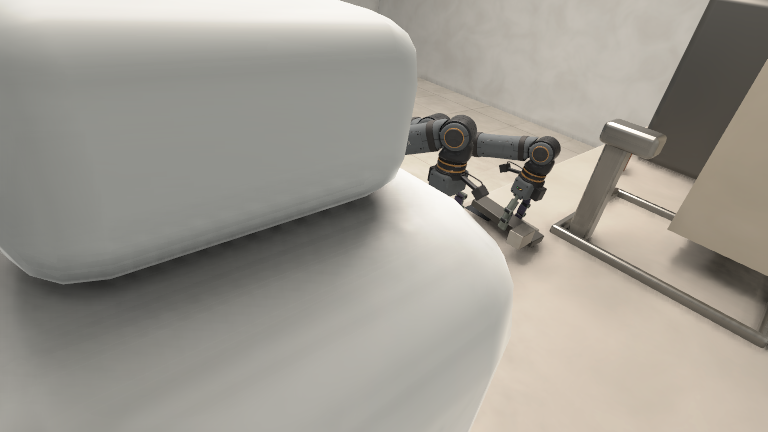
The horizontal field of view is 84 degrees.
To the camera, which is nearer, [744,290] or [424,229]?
[424,229]

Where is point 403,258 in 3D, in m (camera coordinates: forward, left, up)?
(0.222, -0.010, -0.022)

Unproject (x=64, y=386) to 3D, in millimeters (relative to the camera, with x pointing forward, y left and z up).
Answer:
(136, 101, -54)

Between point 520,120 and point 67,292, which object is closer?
point 67,292

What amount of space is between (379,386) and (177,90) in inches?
5.54

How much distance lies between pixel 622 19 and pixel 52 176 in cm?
531.8

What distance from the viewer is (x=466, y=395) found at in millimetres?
241

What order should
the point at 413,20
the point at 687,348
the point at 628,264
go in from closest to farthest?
1. the point at 687,348
2. the point at 628,264
3. the point at 413,20

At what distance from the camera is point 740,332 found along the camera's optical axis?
1.002m

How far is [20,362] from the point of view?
13.7cm

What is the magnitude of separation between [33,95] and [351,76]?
4.24 inches

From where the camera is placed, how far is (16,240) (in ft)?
0.439

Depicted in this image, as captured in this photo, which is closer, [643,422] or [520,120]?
[643,422]

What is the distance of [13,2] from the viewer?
0.120 meters

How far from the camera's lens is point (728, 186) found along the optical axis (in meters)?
1.083

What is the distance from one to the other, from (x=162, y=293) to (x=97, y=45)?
0.299ft

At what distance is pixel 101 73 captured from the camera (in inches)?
4.80

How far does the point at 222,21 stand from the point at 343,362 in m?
0.139

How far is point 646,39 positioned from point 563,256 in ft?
13.680

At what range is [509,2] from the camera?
5.170 m

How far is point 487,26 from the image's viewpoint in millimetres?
5462

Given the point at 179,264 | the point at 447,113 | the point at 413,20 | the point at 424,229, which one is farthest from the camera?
the point at 413,20

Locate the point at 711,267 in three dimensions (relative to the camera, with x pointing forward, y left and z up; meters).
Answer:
(1.249, -0.951, -0.150)
